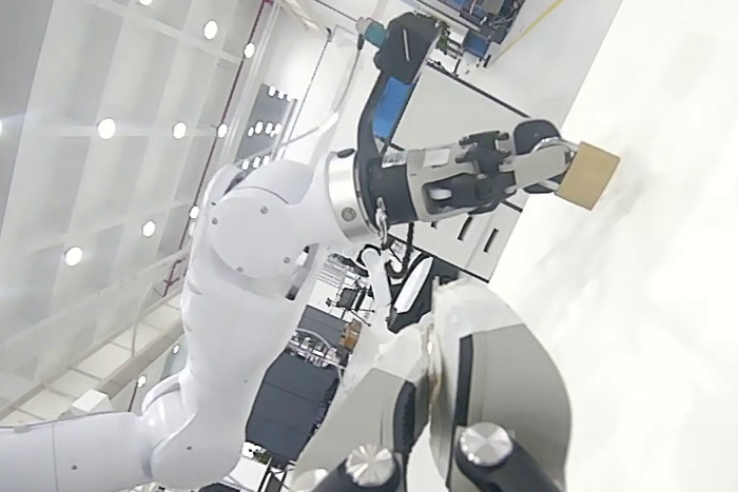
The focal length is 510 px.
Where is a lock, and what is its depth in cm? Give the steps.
Position in the image: (596, 177)
Opposite edges: (575, 204), (600, 149)
Span in pixels = sqrt((600 - 575)**2 + (204 - 149)**2) = 60 px
Real span ~ 4.4 cm
Distance from the camera = focal length * real span / span in pixels = 510 * 4.4 / 60 = 37.4 cm
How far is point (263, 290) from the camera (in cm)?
43.4
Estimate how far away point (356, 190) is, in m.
0.387
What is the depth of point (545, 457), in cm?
9.6
